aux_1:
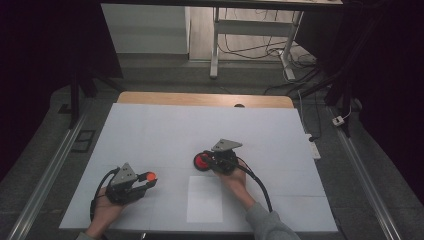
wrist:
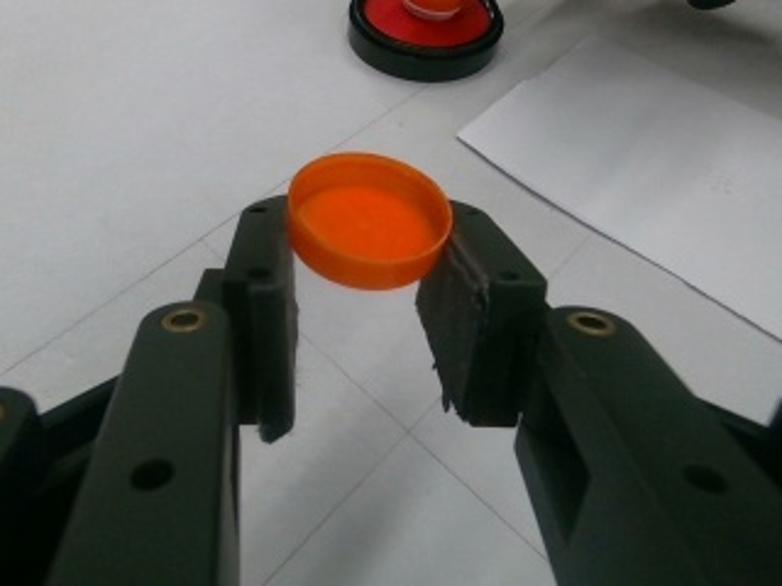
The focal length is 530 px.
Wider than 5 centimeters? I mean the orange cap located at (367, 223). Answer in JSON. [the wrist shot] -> {"estimate": false}
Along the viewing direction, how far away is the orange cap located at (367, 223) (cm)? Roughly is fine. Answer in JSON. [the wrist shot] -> {"estimate_cm": 11}
